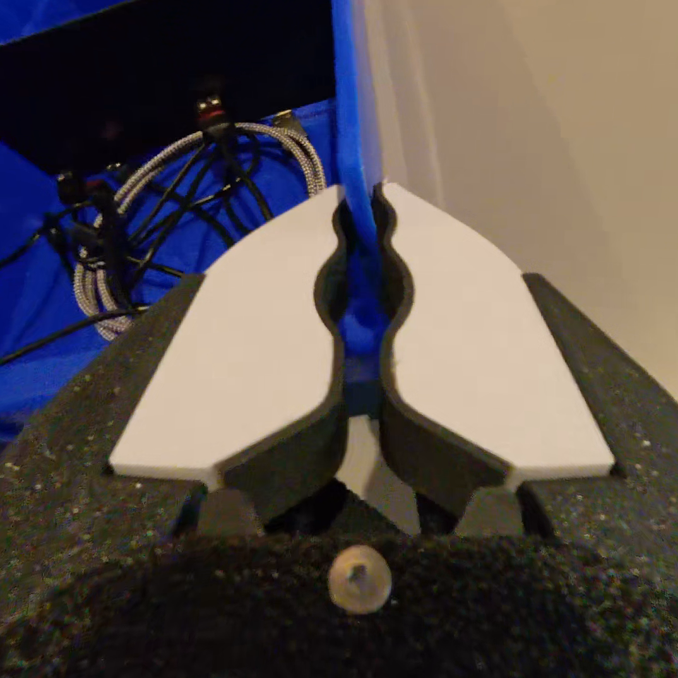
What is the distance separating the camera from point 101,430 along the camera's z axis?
74 mm

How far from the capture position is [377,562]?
0.057 meters

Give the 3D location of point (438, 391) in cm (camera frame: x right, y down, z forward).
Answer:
(1.5, 0.7, 7.7)

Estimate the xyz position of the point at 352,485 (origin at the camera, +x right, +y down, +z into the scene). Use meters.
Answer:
(0.005, 0.044, 0.174)

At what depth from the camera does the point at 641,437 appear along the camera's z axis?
7.0cm

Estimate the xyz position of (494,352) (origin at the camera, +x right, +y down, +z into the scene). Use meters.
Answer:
(0.025, 0.002, 0.082)

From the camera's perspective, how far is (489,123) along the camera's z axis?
210 mm

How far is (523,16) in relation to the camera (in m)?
0.228

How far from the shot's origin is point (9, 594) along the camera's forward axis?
0.060 metres

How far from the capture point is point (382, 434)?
0.083 meters

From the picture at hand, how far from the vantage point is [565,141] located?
0.194 meters

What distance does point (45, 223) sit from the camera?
0.251 m
